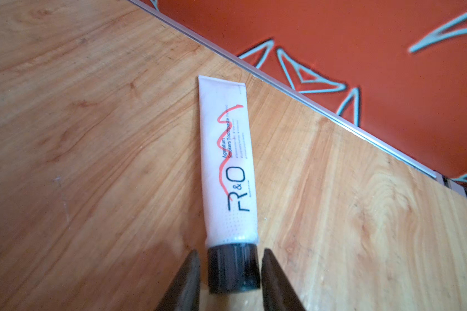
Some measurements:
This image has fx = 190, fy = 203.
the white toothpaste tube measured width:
3.4 centimeters
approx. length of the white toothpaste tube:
16.2 centimeters
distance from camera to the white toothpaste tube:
11.3 centimeters
